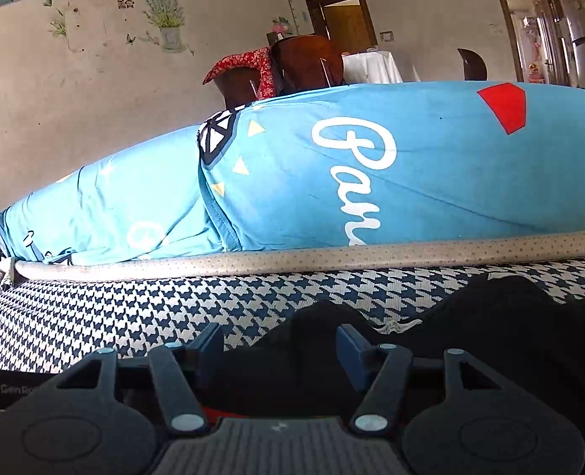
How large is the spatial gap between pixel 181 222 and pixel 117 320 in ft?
0.481

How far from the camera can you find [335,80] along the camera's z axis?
1.255 meters

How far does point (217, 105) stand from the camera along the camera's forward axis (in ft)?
5.812

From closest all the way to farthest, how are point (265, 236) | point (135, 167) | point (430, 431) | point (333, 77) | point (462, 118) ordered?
point (430, 431) < point (462, 118) < point (265, 236) < point (135, 167) < point (333, 77)

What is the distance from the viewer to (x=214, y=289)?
318 millimetres

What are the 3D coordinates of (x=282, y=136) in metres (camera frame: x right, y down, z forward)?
(-0.011, -0.109, 0.323)

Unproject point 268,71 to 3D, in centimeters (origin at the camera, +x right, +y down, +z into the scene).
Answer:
(-10.4, -78.3, 131.7)

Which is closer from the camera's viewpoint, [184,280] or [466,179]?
[466,179]

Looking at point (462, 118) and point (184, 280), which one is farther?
point (184, 280)

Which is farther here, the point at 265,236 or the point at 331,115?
the point at 265,236

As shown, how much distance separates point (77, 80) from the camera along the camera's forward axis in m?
1.058

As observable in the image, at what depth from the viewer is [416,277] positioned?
10.28 inches

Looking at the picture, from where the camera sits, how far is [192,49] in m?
1.589

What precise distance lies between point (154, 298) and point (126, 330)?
0.177ft

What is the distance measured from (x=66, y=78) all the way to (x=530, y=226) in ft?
5.373

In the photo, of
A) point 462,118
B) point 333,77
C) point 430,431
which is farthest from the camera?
point 333,77

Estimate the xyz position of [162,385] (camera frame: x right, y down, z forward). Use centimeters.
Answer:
(-3.1, 3.5, 6.4)

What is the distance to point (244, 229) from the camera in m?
0.351

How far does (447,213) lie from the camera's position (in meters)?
0.285

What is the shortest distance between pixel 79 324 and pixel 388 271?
1.196 feet

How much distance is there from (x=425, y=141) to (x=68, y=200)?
0.556 m

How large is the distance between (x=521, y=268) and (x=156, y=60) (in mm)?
1807

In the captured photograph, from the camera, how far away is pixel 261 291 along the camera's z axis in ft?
0.974
